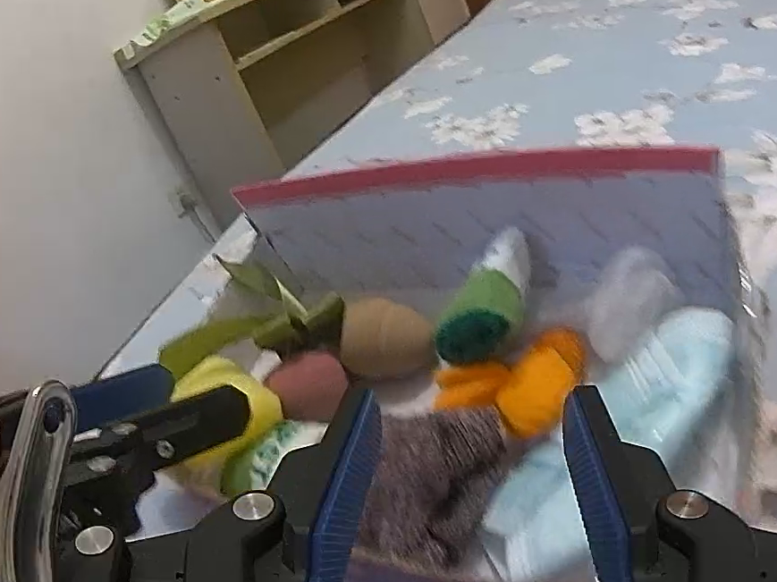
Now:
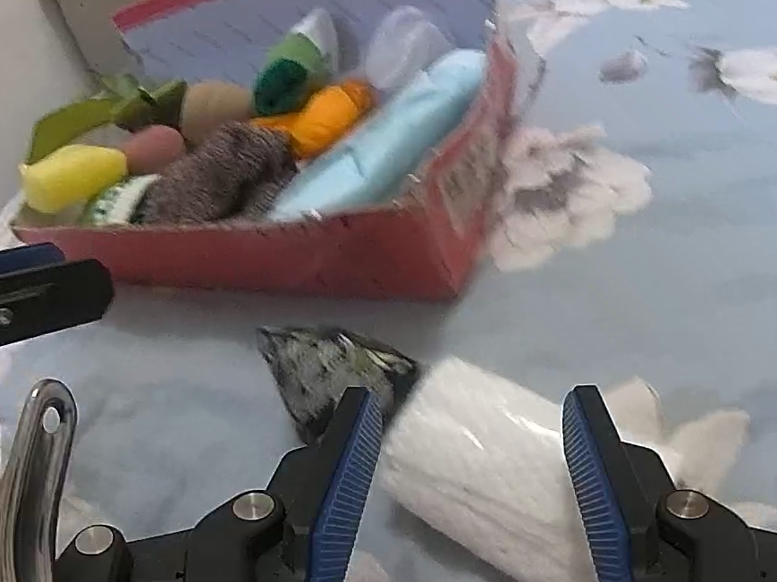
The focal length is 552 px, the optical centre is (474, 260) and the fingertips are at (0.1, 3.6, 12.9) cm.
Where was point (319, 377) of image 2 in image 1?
out of view
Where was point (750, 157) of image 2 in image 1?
out of view
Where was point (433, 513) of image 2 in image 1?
out of view
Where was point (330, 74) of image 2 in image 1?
[526, 313]
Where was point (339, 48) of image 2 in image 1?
[532, 272]
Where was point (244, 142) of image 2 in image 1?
[454, 438]
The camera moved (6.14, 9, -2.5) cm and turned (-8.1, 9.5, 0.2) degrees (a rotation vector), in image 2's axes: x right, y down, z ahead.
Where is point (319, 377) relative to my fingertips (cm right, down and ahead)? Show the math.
Match in image 1: out of view, so can't triangulate
Depth ~ 15.4 cm
Right of the camera ~ -4.5 cm
Down from the camera ~ 3.4 cm
Offset = (right, down, depth) - fingertips = (-4.5, 3.4, 15.4) - (0.1, 3.6, 12.9) = (-4.6, -0.2, 2.5) cm
Between the fingers? no
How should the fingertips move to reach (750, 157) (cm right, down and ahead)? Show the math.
Match in image 1: out of view, so can't triangulate
Depth ~ 20.8 cm
Right of the camera ~ 11.6 cm
Down from the camera ~ -4.3 cm
Offset = (right, down, depth) - fingertips = (11.6, -4.3, 20.8) - (0.1, 3.6, 12.9) = (11.5, -7.9, 7.9) cm
Between the fingers? no
